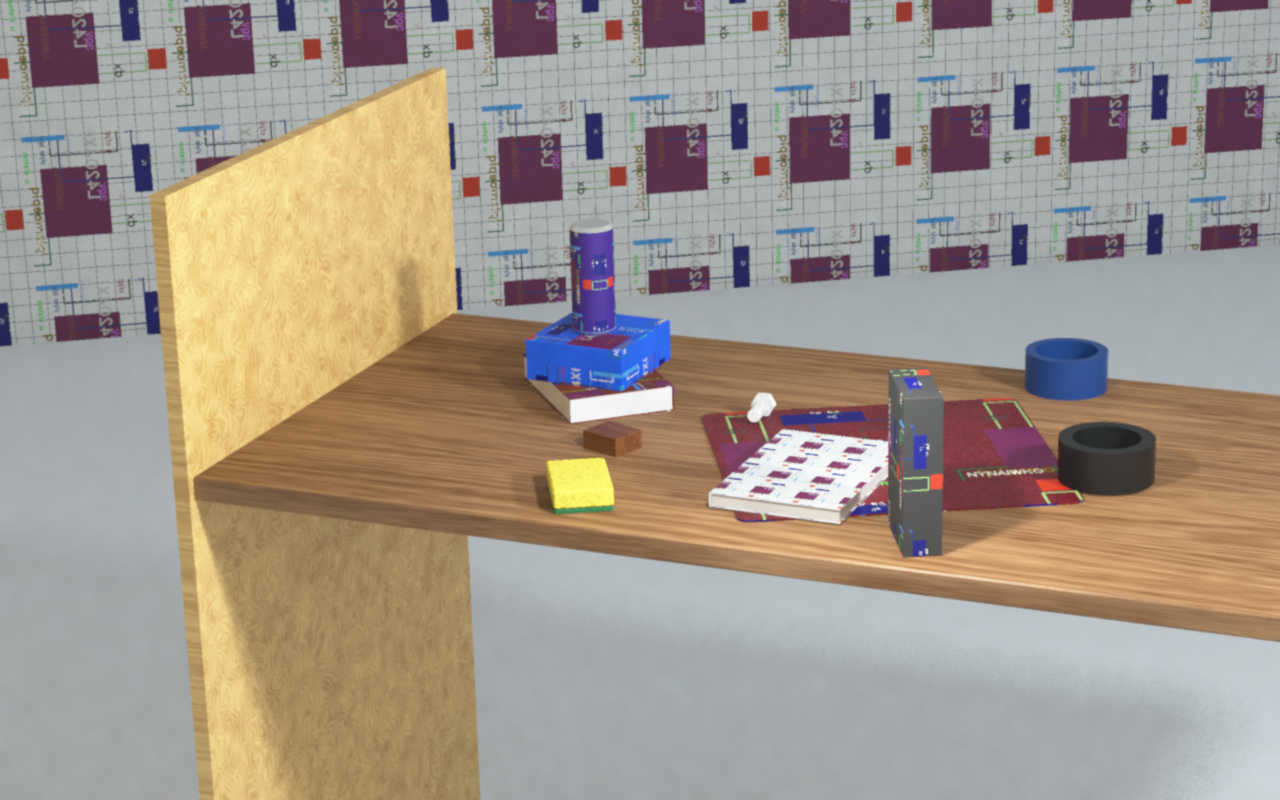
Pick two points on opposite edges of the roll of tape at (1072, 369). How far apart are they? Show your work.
Real size ~ 9.8 cm
Opposite edges: (1025, 369), (1107, 369)
Size in pixels = 1107 - 1025 = 82 px
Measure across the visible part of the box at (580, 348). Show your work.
Real size ~ 18.5 cm
Opposite edges: (526, 342), (670, 358)
Size in pixels = sqrt((670 - 526)**2 + (358 - 342)**2) = 145 px
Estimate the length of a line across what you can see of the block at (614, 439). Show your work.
Real size ~ 6.9 cm
Opposite edges: (583, 431), (641, 446)
Size in pixels = sqrt((641 - 583)**2 + (446 - 431)**2) = 60 px
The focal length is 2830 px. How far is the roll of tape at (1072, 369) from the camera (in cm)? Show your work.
Distance from the camera = focal length * real size / size in pixels = 2830 * 9.8 / 82 = 338.2 cm
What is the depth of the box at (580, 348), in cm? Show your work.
Distance from the camera = focal length * real size / size in pixels = 2830 * 18.5 / 145 = 361.1 cm
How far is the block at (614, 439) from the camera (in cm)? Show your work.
Distance from the camera = focal length * real size / size in pixels = 2830 * 6.9 / 60 = 325.4 cm
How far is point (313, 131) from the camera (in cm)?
340.0
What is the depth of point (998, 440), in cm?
326.4
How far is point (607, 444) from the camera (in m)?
3.252
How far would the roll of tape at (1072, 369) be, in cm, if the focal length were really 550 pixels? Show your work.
Distance from the camera = focal length * real size / size in pixels = 550 * 9.8 / 82 = 65.7 cm
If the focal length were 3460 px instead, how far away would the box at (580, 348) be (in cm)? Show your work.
Distance from the camera = focal length * real size / size in pixels = 3460 * 18.5 / 145 = 441.4 cm
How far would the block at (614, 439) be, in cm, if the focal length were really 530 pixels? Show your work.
Distance from the camera = focal length * real size / size in pixels = 530 * 6.9 / 60 = 61.0 cm
